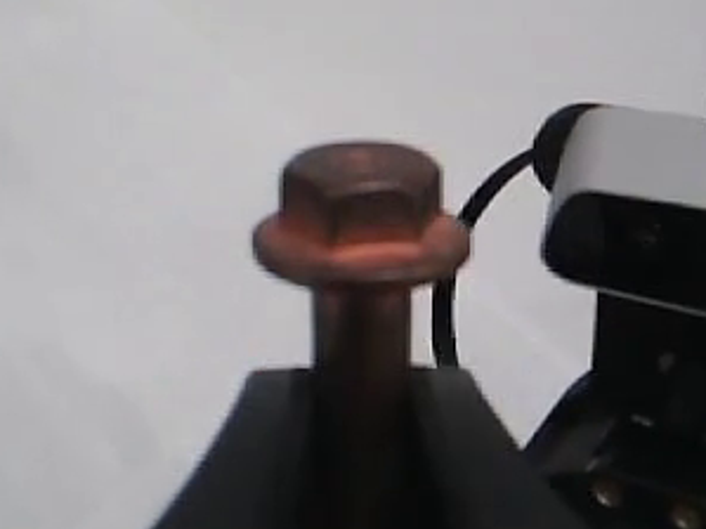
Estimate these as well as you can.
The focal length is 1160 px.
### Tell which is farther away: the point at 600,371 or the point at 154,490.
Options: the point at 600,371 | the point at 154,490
the point at 154,490

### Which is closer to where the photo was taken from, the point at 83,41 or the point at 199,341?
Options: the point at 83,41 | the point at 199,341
the point at 199,341

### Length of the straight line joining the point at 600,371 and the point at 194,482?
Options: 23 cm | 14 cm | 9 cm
14 cm

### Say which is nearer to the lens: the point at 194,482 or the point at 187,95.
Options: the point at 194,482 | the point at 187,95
the point at 194,482

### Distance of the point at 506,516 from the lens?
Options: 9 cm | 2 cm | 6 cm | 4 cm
9 cm

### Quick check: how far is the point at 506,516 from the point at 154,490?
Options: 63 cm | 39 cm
39 cm

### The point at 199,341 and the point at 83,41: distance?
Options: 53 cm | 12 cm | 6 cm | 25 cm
25 cm

